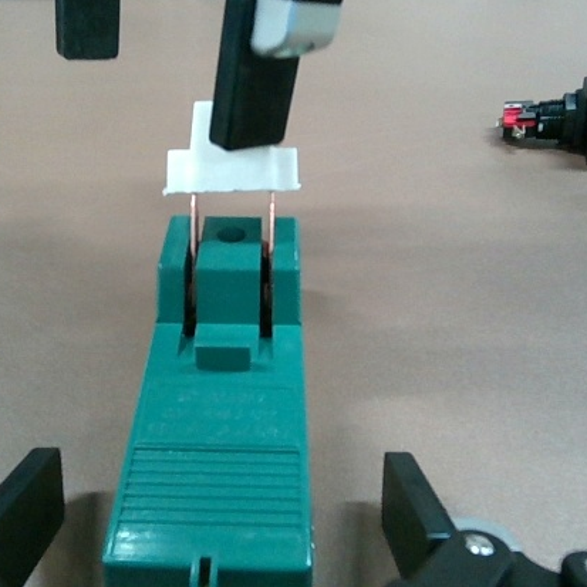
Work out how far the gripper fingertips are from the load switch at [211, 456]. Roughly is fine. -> 4 centimeters
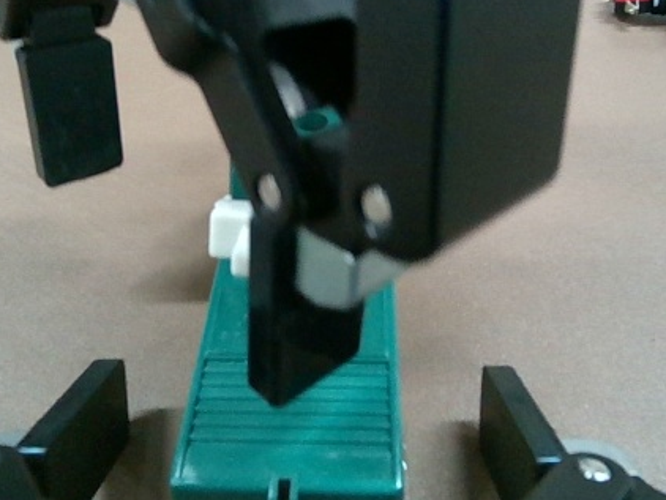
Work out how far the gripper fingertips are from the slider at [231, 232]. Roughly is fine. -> 6 centimeters
